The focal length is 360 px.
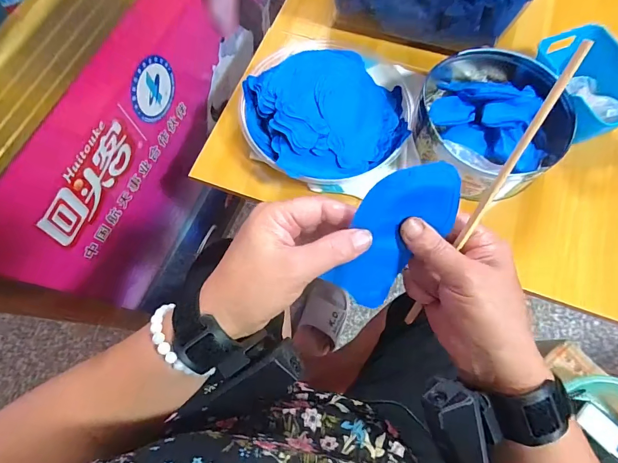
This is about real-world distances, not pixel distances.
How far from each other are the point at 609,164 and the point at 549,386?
1.349ft

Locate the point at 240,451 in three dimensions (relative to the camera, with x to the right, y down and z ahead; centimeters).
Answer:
(-4.1, 13.3, 21.7)

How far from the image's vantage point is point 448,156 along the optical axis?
43.6 centimetres

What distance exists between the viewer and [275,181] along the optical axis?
0.512 m

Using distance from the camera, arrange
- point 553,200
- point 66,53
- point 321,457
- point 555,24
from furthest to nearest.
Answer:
point 555,24 > point 553,200 > point 66,53 > point 321,457

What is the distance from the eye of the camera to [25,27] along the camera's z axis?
304 millimetres

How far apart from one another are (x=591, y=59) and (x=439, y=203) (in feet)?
1.474

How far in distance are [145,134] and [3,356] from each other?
756 mm

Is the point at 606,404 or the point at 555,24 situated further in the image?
the point at 606,404

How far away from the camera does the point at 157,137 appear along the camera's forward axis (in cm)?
54.5

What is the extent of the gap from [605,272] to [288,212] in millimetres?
430

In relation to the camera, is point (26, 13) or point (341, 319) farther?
point (341, 319)

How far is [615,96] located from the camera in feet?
1.618

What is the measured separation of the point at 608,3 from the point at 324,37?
0.448 meters

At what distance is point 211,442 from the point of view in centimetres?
22.1

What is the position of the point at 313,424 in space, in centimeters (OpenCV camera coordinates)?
(0.4, 16.4, 30.5)

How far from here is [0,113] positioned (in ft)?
1.012

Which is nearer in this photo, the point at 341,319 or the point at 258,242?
the point at 258,242

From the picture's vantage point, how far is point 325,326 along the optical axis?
83.9 cm

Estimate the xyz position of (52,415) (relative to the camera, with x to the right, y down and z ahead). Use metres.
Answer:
(-0.171, 0.123, 0.239)

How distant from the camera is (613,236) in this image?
18.06 inches

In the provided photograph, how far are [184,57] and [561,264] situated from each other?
0.665 meters

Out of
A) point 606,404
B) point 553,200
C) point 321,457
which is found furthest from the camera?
point 606,404
